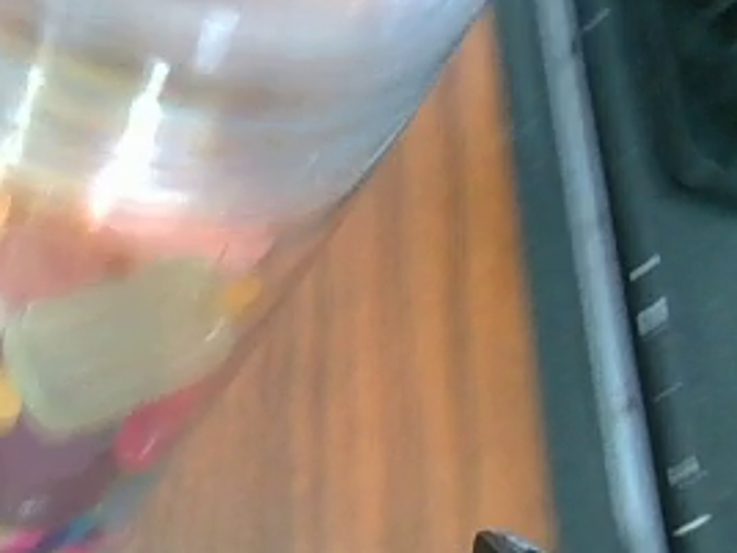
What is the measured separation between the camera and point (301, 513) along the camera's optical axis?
198 millimetres

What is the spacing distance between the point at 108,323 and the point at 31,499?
36mm

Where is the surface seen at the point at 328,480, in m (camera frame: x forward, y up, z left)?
(0.205, -0.039, 0.008)

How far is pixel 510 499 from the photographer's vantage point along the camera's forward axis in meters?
0.222

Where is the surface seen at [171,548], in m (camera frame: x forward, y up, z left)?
(0.181, -0.047, 0.034)

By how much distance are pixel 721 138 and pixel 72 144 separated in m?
0.268

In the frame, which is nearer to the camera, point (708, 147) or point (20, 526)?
point (20, 526)

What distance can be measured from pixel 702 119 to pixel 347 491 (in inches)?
6.86

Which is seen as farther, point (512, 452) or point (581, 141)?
point (581, 141)

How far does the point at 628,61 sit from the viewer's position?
1.114 ft

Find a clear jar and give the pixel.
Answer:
(61, 180)

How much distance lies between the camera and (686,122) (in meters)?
0.319

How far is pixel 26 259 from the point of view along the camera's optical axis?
0.298ft

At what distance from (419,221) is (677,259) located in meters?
0.075

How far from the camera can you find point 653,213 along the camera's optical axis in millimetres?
300

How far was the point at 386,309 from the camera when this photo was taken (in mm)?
239

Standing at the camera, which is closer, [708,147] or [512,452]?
[512,452]

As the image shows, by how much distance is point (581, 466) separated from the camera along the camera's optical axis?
26.2 centimetres
